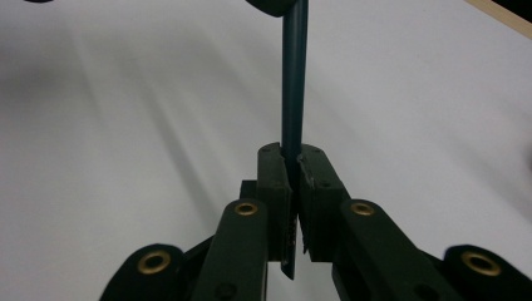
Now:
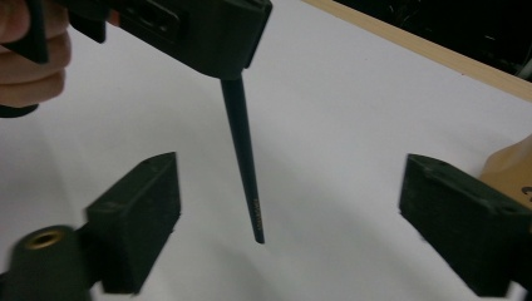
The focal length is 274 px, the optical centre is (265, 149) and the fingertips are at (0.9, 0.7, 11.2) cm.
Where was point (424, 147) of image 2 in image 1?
[478, 111]
